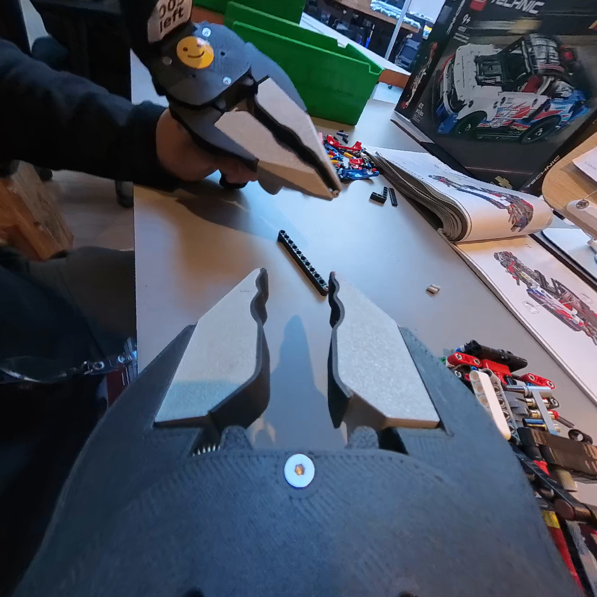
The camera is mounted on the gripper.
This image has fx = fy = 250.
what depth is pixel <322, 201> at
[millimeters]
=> Roughly 329 millimeters from the viewpoint.
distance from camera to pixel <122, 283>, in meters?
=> About 0.288 meters.
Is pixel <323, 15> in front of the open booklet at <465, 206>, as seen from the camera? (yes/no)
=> No
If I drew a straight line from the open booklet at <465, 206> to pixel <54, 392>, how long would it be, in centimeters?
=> ~44.0 centimeters
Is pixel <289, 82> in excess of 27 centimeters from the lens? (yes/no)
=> No
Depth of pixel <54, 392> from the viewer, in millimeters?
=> The camera is 155 millimeters from pixel <54, 392>.
